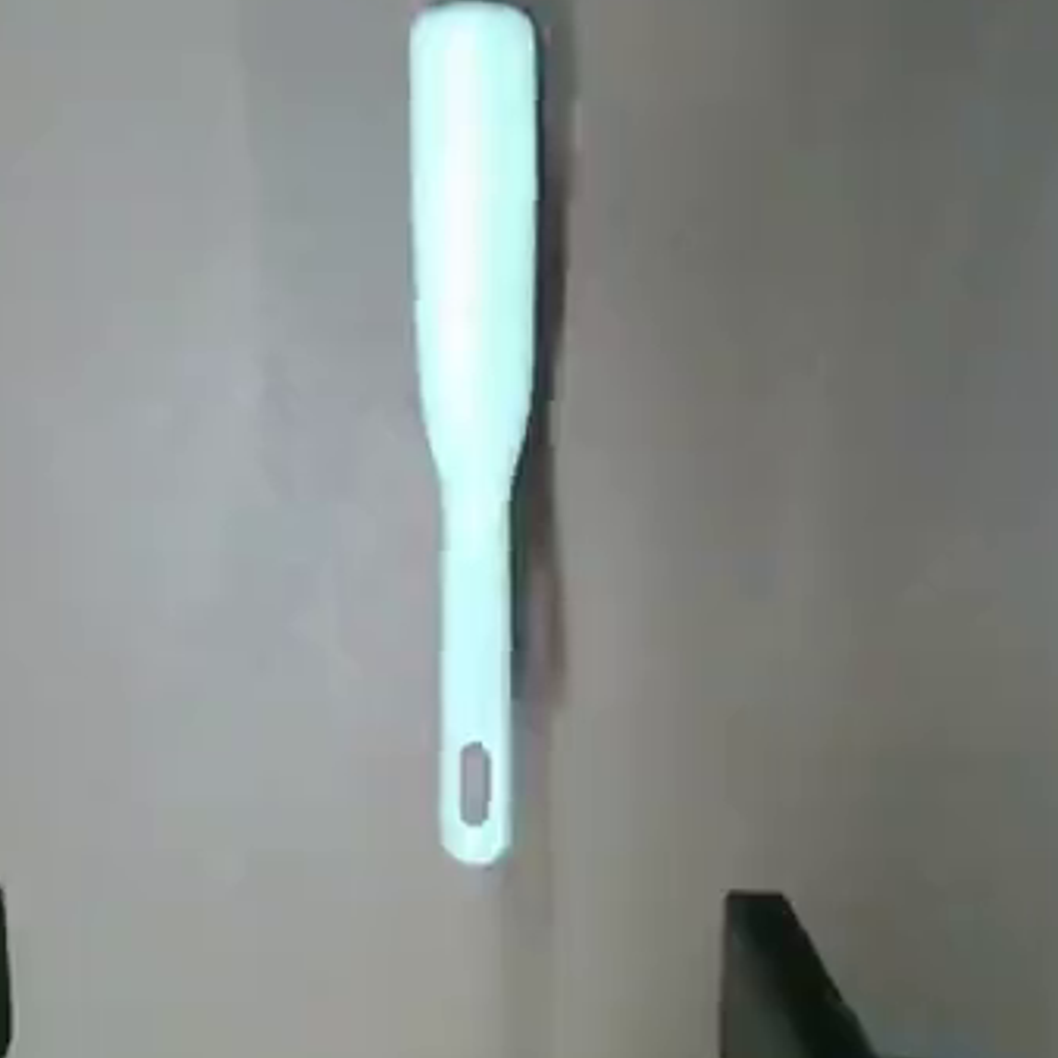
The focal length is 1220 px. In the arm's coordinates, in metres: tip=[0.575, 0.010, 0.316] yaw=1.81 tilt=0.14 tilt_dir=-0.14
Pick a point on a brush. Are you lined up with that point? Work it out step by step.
Brush: at (471, 424)
Spot straight below the gripper: (465, 474)
Error right in the picture ~ 0.002 m
Error up in the picture ~ 0.017 m
Picture right, in the arm's axes = (cos(yaw), sin(yaw)) = (cos(1.81), sin(1.81)) = (-0.237, 0.972)
Picture up, in the arm's axes = (-sin(yaw), cos(yaw)) = (-0.972, -0.237)
Move = error right * picture right + error up * picture up = 0.002 * (-0.237, 0.972) + 0.017 * (-0.972, -0.237) = (-0.017, -0.002) m
Target = tip + move = (0.575, 0.010) + (-0.017, -0.002) = (0.558, 0.008) m
Distance to move = sqrt((-0.017)**2 + (-0.002)**2) = 0.017 m
Lined up (within 0.02 m)? 0.017 < 0.02, so yes
